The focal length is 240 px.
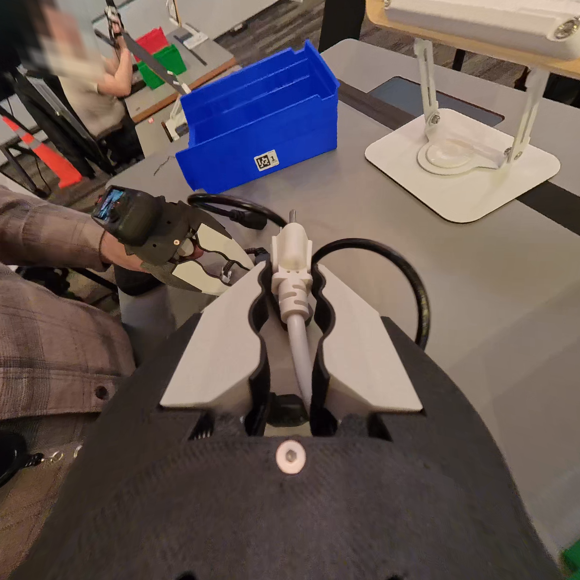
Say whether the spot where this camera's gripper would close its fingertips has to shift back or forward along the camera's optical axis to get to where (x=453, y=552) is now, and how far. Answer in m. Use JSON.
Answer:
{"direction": "back", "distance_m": 0.114}

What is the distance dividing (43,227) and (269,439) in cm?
38.4

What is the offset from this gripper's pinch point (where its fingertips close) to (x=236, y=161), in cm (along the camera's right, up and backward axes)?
(-9.7, 21.4, -28.1)

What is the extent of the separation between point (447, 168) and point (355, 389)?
16.29 inches

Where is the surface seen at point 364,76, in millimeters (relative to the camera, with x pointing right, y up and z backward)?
(167, 477, -545)

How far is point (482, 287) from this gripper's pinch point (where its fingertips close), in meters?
0.25

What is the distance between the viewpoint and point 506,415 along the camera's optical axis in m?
0.22

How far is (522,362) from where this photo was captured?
236mm

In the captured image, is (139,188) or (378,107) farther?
(139,188)

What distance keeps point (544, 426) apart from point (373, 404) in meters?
0.27

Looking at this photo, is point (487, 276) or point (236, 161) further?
point (236, 161)

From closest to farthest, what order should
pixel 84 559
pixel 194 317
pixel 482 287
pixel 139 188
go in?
pixel 84 559 → pixel 194 317 → pixel 482 287 → pixel 139 188

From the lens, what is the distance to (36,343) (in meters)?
0.21

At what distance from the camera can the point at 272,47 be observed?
3.19 m

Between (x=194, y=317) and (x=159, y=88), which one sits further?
(x=159, y=88)

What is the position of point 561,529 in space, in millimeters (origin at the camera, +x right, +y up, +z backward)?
(205, -181, -184)

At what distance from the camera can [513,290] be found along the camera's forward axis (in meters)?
0.27

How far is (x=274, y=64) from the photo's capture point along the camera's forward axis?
486 millimetres

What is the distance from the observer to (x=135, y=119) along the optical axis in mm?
1526

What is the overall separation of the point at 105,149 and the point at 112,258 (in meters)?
2.40

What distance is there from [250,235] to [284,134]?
178mm

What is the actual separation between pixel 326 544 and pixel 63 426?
0.881 ft

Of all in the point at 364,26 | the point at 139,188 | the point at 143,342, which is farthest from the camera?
the point at 364,26

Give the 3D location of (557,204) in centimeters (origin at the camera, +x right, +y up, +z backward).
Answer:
(32.8, 10.4, -29.8)

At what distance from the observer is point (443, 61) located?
2.09m

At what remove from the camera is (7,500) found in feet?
0.54

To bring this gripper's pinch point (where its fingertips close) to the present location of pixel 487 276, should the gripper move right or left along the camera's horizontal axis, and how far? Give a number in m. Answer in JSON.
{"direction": "right", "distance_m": 0.227}
